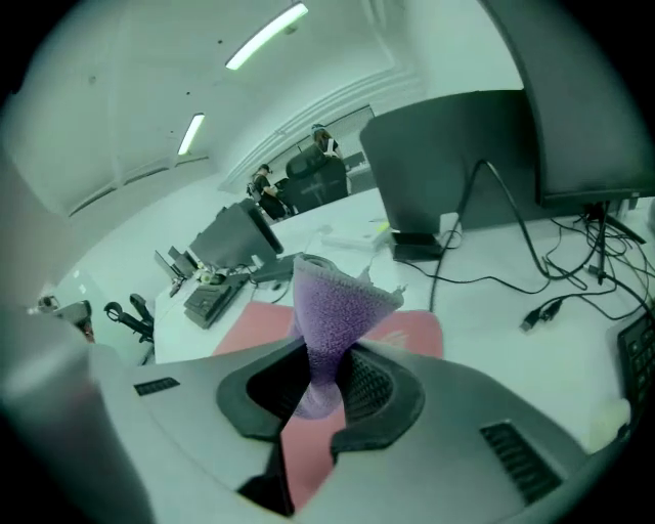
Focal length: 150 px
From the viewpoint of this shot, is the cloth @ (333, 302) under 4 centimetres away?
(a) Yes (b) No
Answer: (b)
